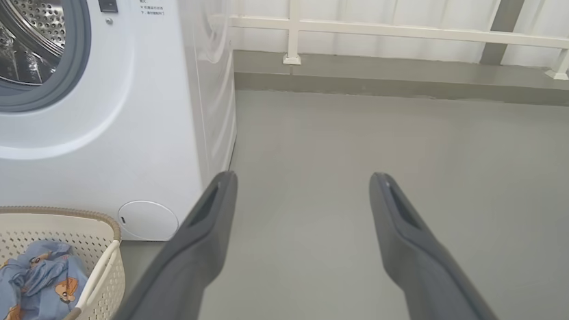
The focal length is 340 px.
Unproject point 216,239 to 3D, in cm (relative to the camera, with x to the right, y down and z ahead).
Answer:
(-1.7, 2.0, 8.5)

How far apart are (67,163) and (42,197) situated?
0.341 feet

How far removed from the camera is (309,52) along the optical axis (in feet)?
4.814

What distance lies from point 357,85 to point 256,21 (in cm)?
46.2

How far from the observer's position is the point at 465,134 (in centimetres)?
107.7

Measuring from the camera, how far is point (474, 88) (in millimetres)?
1257

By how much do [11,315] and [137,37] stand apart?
1.327ft

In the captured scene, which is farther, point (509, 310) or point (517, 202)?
point (517, 202)

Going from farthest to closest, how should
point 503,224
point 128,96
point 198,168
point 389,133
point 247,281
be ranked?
1. point 389,133
2. point 503,224
3. point 247,281
4. point 198,168
5. point 128,96

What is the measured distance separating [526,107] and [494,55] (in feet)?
1.041

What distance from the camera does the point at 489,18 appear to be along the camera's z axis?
1.331 metres

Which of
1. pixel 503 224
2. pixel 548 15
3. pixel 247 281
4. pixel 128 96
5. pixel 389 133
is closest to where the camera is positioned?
pixel 128 96

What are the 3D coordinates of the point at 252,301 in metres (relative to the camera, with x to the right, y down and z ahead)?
(-0.058, 0.248, 0.596)

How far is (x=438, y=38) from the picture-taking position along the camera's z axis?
129.9cm

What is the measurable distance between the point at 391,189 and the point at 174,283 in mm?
65

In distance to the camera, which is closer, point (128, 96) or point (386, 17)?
point (128, 96)

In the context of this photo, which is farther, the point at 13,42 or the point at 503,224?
the point at 503,224

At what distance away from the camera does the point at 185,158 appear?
1.797 ft

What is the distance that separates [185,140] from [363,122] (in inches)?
28.63

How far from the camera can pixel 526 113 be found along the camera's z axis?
121.2 cm

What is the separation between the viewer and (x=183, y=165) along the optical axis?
0.554m

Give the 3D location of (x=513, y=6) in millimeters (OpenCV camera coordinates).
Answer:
(923, -620, 1313)

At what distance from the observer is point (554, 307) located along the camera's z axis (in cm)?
60.1
